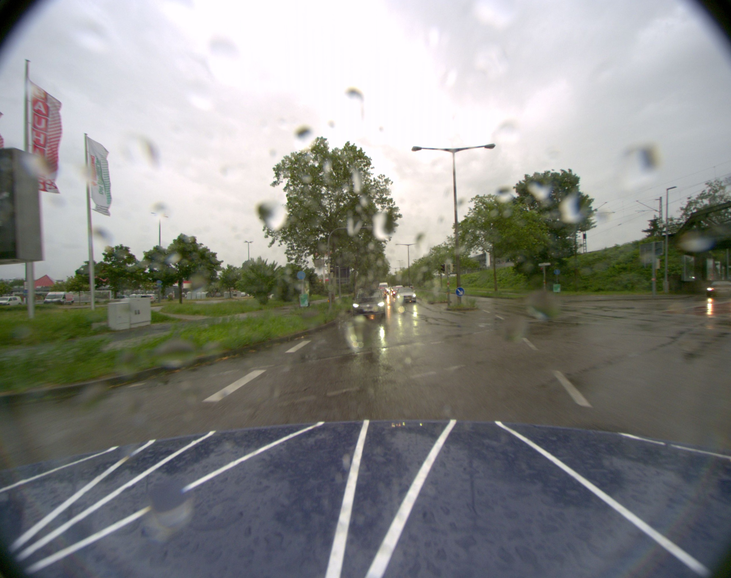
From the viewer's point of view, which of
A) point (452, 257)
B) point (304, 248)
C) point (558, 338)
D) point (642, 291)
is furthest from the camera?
point (452, 257)

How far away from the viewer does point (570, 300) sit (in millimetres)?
22884

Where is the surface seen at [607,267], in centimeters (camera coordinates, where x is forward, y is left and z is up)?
(3145, -2944, 292)

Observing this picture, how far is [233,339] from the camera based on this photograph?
7.77 m

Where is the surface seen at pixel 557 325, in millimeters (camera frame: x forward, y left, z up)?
(10208, -7559, -1333)

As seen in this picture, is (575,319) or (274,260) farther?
(274,260)

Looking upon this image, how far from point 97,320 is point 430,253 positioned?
211 feet

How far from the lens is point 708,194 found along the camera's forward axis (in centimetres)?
4887

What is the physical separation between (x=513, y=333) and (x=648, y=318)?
7.51 meters

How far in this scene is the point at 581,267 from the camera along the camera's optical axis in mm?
37398

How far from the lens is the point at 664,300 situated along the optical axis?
20.3 metres

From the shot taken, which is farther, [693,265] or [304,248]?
[693,265]

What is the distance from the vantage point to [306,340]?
354 inches

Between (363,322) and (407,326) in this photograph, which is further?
(363,322)

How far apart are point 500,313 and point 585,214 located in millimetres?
33225

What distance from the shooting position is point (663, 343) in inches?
268

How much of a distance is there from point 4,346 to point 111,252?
101ft

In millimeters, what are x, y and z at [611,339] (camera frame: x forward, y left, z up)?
(7363, -7015, -1375)

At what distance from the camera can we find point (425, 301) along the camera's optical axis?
967 inches

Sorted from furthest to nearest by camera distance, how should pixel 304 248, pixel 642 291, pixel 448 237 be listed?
pixel 448 237
pixel 642 291
pixel 304 248

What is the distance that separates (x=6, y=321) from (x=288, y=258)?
556 inches

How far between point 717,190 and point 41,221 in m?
85.8

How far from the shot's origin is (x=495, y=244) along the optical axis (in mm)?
31978
